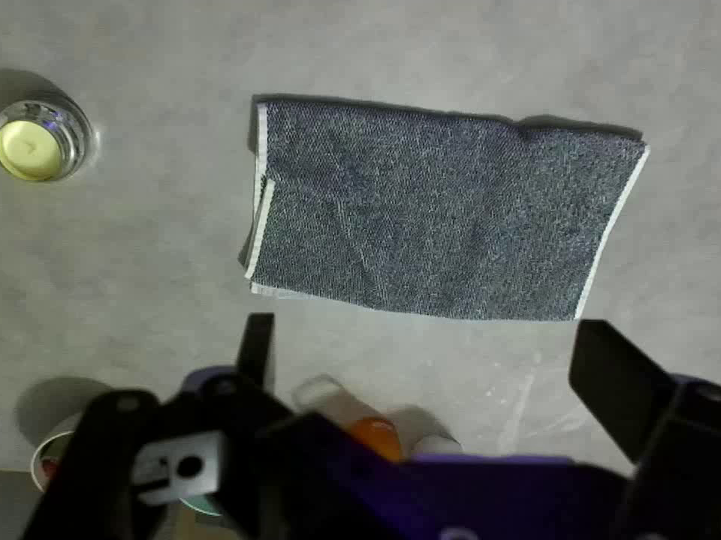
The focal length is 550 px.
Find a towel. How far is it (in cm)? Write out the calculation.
Pixel: (435, 212)
Opposite edges: (254, 193), (609, 232)
Apparent span = sqrt((609 - 254)^2 + (232 - 193)^2) = 357 px
True span: about 41.7 cm
Depth = focal length * true span / apparent span = 550 * 41.7 / 357 = 64.2 cm
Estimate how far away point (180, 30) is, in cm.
50.3
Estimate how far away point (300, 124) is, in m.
0.540
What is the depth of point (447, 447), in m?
0.798
